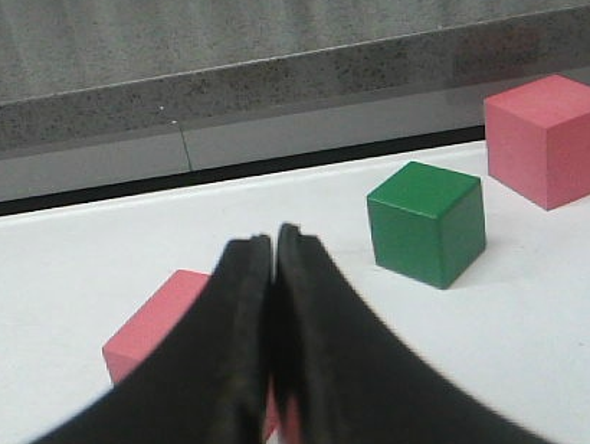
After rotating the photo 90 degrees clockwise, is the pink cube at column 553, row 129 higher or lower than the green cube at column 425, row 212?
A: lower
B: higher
A
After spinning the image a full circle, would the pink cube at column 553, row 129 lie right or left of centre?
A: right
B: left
A
